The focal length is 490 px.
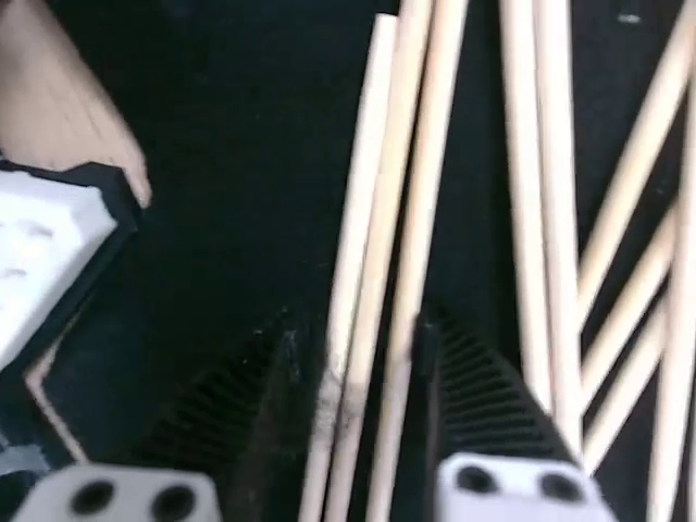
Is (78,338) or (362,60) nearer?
(362,60)

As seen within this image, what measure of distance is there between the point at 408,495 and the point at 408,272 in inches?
2.66

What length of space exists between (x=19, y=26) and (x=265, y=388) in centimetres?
8.7

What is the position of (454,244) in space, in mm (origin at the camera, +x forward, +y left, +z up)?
(111, -25, 2)

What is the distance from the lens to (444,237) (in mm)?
111

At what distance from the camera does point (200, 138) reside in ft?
0.342

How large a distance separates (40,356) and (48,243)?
4.6 cm

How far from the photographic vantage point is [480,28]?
96mm

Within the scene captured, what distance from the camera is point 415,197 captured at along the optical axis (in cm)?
10.7

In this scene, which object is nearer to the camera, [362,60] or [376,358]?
[362,60]

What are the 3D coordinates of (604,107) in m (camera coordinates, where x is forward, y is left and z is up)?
(0.100, -0.053, 0.030)

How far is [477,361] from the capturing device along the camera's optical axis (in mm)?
104

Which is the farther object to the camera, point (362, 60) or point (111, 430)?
point (111, 430)

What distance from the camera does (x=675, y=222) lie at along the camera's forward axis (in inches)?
4.23

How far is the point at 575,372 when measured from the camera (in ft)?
0.389

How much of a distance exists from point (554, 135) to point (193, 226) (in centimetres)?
7.9

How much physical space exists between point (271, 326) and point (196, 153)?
0.140 feet

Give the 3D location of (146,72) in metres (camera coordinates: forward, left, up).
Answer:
(0.100, 0.039, 0.037)

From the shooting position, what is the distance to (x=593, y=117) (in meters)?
0.101

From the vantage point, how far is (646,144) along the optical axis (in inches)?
3.94

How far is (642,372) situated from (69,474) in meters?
0.124
